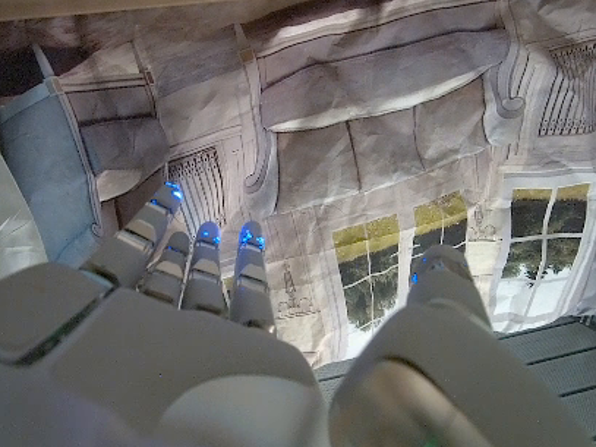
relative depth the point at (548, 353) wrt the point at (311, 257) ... 129.3 cm
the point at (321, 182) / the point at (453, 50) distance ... 37.4 cm
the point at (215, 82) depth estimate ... 58.0 cm
